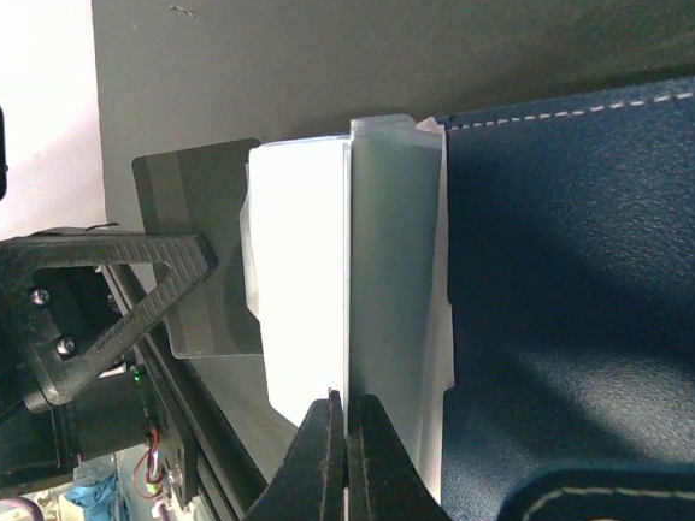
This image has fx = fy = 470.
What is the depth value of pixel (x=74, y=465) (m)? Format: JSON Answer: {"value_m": 0.346}
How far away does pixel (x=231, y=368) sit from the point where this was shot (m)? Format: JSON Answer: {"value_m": 0.255}
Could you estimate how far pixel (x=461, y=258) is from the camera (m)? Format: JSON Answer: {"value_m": 0.111}
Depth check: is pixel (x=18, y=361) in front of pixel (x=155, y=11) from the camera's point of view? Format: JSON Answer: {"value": true}
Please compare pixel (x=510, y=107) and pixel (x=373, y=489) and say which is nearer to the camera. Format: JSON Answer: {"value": "pixel (x=373, y=489)"}
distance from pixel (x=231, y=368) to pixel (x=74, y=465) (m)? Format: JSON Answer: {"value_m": 0.195}
